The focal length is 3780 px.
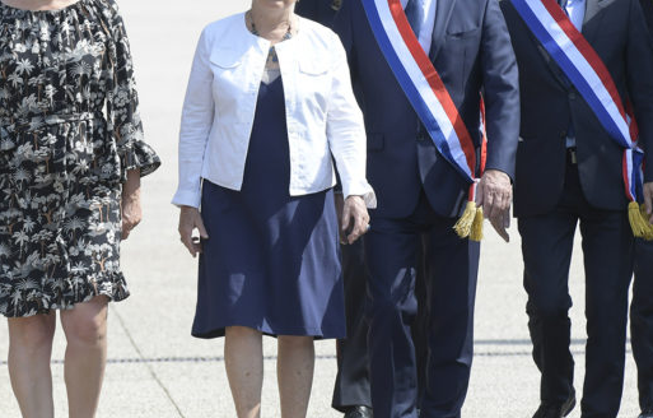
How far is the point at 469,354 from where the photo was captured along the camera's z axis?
42.6 feet

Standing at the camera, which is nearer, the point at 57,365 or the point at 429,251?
the point at 429,251

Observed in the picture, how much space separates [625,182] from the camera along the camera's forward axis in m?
13.2

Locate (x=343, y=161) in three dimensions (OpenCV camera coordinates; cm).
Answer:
(6, -16, 1257)

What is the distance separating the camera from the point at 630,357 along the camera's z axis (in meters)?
17.4

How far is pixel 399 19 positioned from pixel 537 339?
63.2 inches

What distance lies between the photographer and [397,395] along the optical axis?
505 inches

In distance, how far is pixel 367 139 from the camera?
1304cm

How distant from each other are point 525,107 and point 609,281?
2.26ft

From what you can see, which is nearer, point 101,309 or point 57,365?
point 101,309

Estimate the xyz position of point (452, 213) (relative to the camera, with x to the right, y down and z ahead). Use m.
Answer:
(0.43, 0.02, 12.81)

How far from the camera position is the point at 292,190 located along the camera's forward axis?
12422 mm

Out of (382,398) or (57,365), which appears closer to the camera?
(382,398)

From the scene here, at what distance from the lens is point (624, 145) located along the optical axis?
43.6ft

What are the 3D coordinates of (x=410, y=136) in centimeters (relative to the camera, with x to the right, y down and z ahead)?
(29, -24, 1284)

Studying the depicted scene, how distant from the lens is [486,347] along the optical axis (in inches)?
695

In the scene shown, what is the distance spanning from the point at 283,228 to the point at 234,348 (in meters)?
0.45

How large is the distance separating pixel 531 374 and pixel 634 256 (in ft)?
6.68

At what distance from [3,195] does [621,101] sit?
243 cm

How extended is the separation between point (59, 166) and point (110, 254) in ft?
1.14

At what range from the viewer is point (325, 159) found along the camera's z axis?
1258cm
